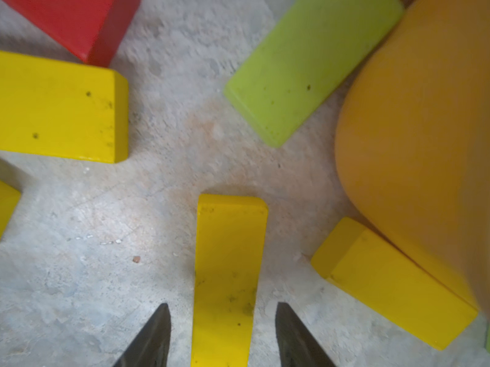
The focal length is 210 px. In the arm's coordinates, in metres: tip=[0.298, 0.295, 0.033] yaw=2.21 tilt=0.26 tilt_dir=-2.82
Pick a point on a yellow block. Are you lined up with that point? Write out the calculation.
Yellow block: pixel (393, 285)
Going straight down, the gripper lands at: (224, 311)
Offset right in the picture ≈ 0.083 m
Offset up in the picture ≈ 0.007 m
Picture right, in the arm's axes = (cos(yaw), sin(yaw)) = (cos(2.21), sin(2.21)) = (-0.597, 0.803)
Picture up, in the arm's axes = (-sin(yaw), cos(yaw)) = (-0.803, -0.597)
Move = offset right * picture right + offset up * picture up = 0.083 * (-0.597, 0.803) + 0.007 * (-0.803, -0.597) = (-0.055, 0.062) m
Target = tip + move = (0.298, 0.295) + (-0.055, 0.062) = (0.243, 0.357) m
Length of the move = sqrt((-0.055)^2 + 0.062^2) = 0.083 m
Lined up (within 0.02 m)? 0.083 >= 0.02, so no
